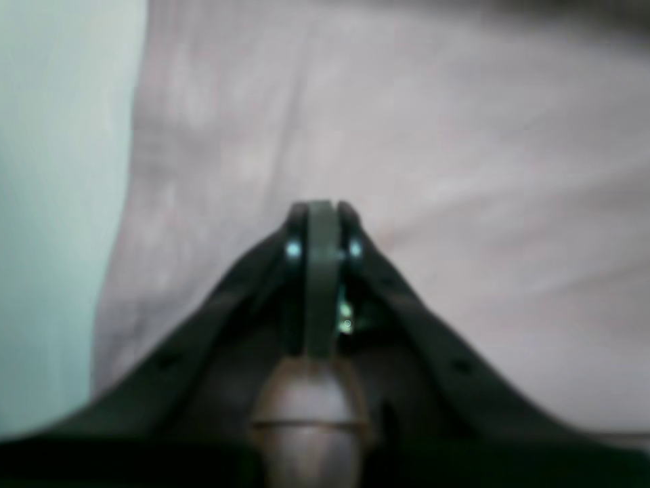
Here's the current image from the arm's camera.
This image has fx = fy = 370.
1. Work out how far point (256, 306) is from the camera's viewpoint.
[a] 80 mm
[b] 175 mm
[a]
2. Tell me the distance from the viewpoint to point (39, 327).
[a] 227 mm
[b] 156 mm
[b]
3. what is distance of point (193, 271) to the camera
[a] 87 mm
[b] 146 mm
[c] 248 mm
[b]
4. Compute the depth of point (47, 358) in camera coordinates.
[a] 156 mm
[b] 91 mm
[a]
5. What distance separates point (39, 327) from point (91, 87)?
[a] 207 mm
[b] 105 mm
[b]
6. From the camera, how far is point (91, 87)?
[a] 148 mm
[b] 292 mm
[a]
